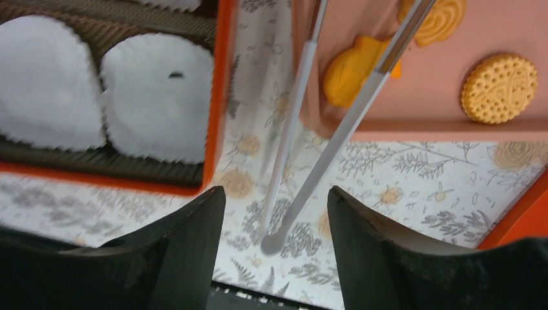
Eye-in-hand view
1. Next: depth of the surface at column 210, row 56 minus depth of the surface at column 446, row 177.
around -2.3 in
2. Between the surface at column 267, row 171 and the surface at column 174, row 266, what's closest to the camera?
the surface at column 174, row 266
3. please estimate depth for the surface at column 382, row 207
around 10.4 in
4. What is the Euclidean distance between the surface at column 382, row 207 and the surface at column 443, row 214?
around 2.5 in
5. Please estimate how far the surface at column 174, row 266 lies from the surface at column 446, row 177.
around 10.0 in
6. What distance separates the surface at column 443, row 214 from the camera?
around 10.6 in
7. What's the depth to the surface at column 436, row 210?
around 10.5 in
